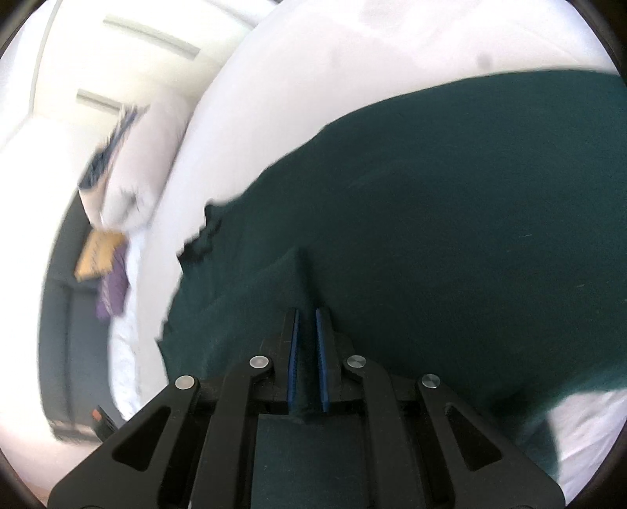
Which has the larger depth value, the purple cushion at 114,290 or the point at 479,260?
The purple cushion at 114,290, I'd say.

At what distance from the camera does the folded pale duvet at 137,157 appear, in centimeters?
The folded pale duvet at 137,157 sits about 77.8 cm away.

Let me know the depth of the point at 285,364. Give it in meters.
I'd estimate 0.084 m.

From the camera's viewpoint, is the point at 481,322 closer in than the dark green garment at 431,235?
Yes

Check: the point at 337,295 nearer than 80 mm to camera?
No

